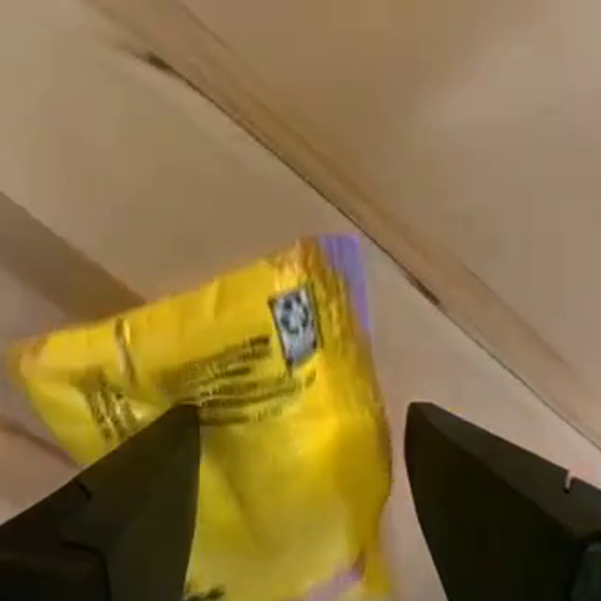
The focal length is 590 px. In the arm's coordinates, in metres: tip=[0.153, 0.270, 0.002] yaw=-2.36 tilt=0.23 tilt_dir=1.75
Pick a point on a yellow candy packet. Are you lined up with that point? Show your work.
Yellow candy packet: at (246, 347)
Where the gripper would land: (311, 426)
Gap right in the image: about -0.011 m
Gap up in the image: about 0.018 m
Image right, in the arm's axes = (cos(yaw), sin(yaw)) = (cos(-2.36), sin(-2.36)) = (-0.710, -0.704)
Image up, in the arm's axes = (-sin(yaw), cos(yaw)) = (0.704, -0.710)
Move = gap right * image right + gap up * image up = -0.011 * (-0.710, -0.704) + 0.018 * (0.704, -0.710) = (0.020, -0.005) m
Target = tip + move = (0.153, 0.270) + (0.020, -0.005) = (0.173, 0.265) m
Length of the move = sqrt(0.020^2 + (-0.005)^2) = 0.021 m
Lined up (within 0.02 m)? 0.021 >= 0.02, so no
